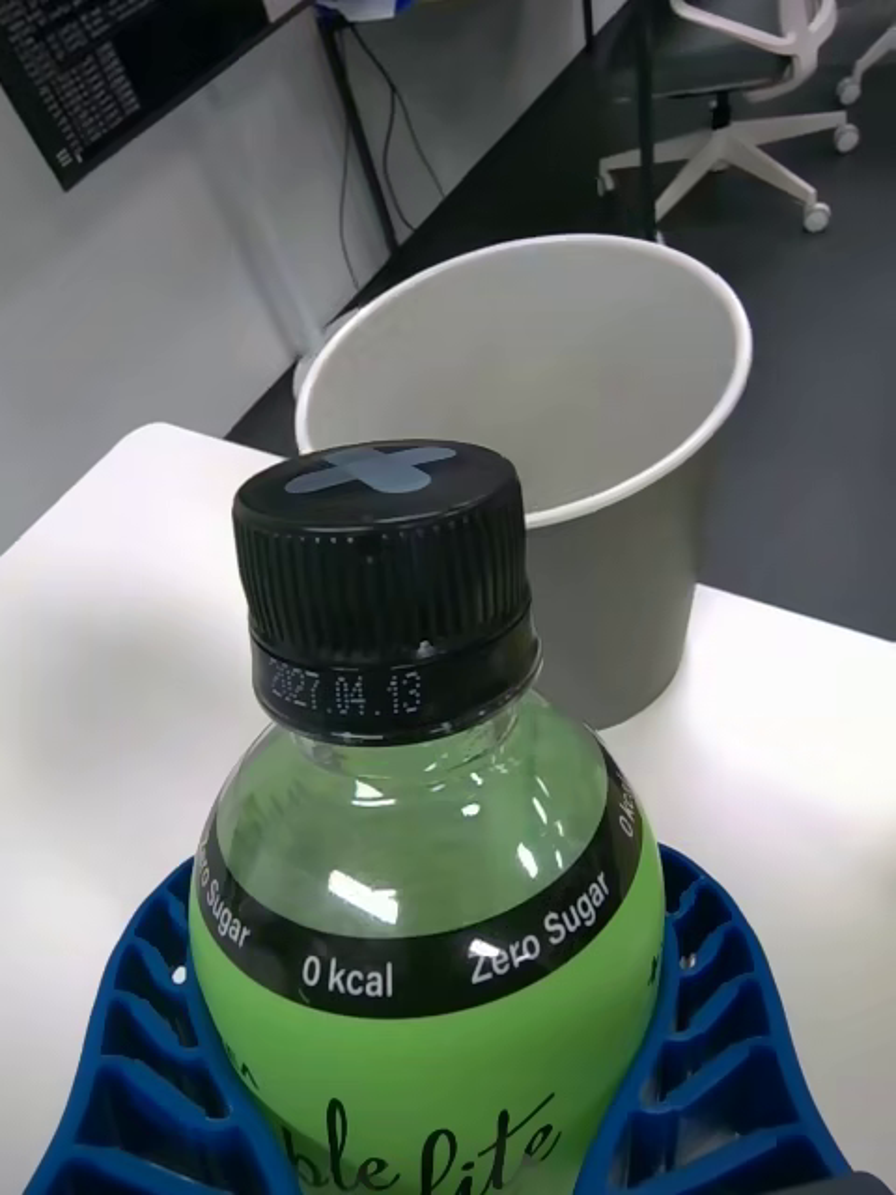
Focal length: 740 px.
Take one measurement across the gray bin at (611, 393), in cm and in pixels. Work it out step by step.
True span ≈ 20.8 cm
Opposite edges: (421, 275), (697, 551)
Apparent span = sqrt((697 - 421)^2 + (551 - 275)^2) = 390 px
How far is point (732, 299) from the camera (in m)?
0.321
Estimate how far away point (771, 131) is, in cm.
200.1
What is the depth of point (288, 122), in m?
1.836
